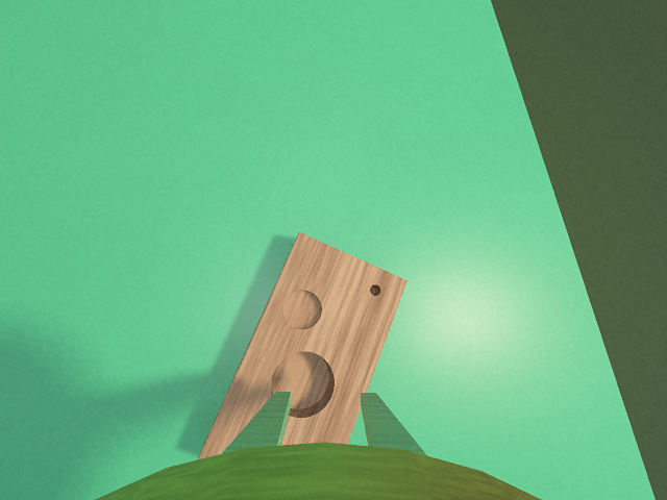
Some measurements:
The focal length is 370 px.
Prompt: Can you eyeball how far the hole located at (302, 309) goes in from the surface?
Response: about 0.4 cm

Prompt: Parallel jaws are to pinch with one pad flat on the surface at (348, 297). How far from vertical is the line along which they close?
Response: about 0 deg

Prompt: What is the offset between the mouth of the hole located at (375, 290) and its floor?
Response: about 0.9 cm

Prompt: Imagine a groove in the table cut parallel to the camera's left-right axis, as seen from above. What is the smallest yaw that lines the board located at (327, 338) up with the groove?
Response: about 67 deg

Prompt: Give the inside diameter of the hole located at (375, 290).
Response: about 0.5 cm

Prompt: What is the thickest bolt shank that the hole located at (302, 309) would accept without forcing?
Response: about 1.8 cm

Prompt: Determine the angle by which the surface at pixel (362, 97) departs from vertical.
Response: about 90 deg

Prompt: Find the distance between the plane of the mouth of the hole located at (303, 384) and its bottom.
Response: about 1.4 cm

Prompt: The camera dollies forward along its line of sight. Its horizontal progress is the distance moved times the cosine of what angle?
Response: about 76 deg

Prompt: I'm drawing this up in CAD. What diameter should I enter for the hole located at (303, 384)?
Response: about 2.8 cm

